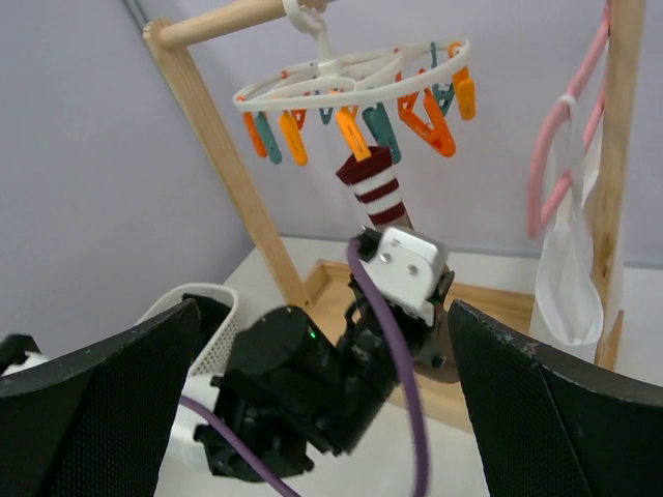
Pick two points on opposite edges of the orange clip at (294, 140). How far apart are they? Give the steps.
Actual span ≈ 6.2 cm
Edges: (284, 112), (304, 165)
Span in pixels = √((304 − 284)² + (165 − 112)²) = 57 px
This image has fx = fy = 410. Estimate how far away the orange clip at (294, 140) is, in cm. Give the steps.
Depth = focal length × actual span / span in pixels = 410 × 6.2 / 57 = 44.6 cm
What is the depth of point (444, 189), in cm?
82.7
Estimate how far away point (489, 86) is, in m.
0.656
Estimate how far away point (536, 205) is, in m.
0.225
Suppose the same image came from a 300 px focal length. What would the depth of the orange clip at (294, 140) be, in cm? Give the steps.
Depth = focal length × actual span / span in pixels = 300 × 6.2 / 57 = 32.6 cm
